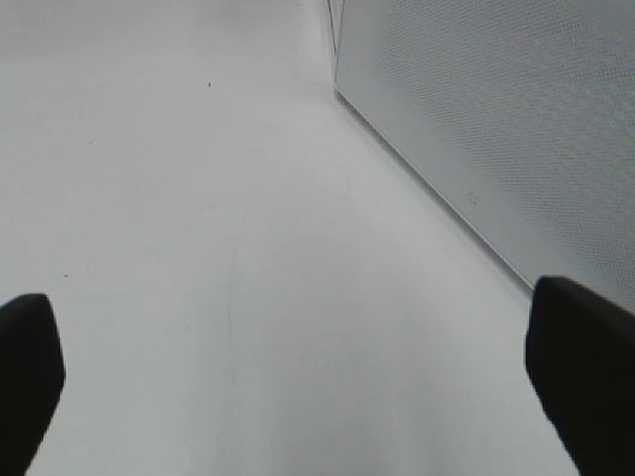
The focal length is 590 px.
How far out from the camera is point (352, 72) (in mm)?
504

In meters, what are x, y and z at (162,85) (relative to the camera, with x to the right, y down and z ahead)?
(-0.143, -0.141, 0.543)

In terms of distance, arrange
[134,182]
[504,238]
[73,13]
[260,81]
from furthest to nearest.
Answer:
[73,13] → [260,81] → [134,182] → [504,238]

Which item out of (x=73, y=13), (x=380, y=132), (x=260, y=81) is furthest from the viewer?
(x=73, y=13)

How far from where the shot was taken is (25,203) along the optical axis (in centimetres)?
44.9

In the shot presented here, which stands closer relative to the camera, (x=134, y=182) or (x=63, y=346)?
(x=63, y=346)

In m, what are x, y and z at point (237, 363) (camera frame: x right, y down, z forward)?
(-0.051, 0.080, 0.379)

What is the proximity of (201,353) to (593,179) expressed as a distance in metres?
0.25

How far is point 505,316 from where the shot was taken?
41.3 centimetres

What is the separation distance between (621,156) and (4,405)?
30.5cm

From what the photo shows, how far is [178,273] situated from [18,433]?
0.32 meters

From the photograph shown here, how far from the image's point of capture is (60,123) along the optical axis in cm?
50.5

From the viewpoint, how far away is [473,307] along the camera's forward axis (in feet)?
1.36

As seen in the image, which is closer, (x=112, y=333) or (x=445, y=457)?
(x=445, y=457)

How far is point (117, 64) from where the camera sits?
0.56m

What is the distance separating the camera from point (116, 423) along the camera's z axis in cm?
35.2

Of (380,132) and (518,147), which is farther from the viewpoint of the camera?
(380,132)

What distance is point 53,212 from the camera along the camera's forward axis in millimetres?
446

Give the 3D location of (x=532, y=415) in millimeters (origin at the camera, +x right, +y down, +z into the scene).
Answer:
(130, 107, 372)

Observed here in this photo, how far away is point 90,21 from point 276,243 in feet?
1.12

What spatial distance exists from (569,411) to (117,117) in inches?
18.84

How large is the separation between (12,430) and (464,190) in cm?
37.6

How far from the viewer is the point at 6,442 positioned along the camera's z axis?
0.10 m
